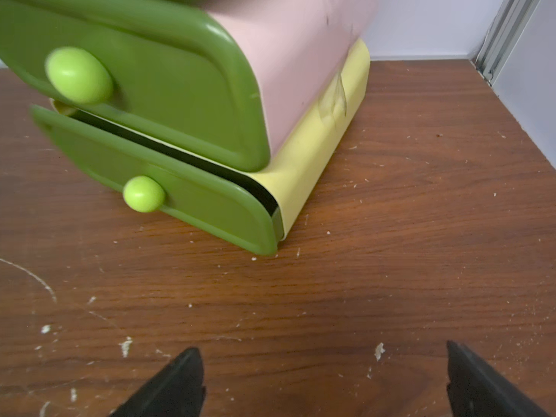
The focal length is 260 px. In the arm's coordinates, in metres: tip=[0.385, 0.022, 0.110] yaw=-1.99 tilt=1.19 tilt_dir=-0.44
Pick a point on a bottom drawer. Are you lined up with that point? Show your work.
Bottom drawer: at (193, 200)
Spot straight below the gripper: (309, 399)
Error right in the picture ≈ -0.086 m
Error up in the picture ≈ 0.101 m
Picture right, in the arm's axes = (cos(yaw), sin(yaw)) = (cos(-1.99), sin(-1.99)) = (-0.407, -0.913)
Picture up, in the arm's axes = (-sin(yaw), cos(yaw)) = (0.913, -0.407)
Move = error right × picture right + error up × picture up = -0.086 × (-0.407, -0.913) + 0.101 × (0.913, -0.407) = (0.127, 0.037) m
New position = tip + move = (0.385, 0.022) + (0.127, 0.037) = (0.512, 0.059) m
Distance to move = √(0.127² + 0.037²) = 0.132 m
Lined up (within 0.02 m)? 0.132 ≥ 0.02, so no
